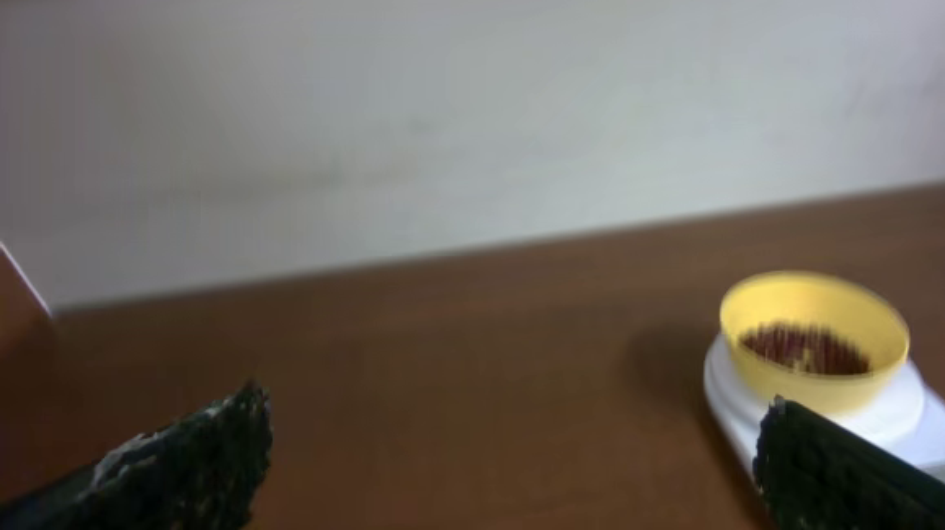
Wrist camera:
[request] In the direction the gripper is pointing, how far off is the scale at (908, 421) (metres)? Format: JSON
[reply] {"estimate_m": 0.194}
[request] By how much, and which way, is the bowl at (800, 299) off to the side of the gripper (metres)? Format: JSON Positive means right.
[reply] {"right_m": 0.223}
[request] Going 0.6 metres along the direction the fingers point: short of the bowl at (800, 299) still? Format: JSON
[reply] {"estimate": false}
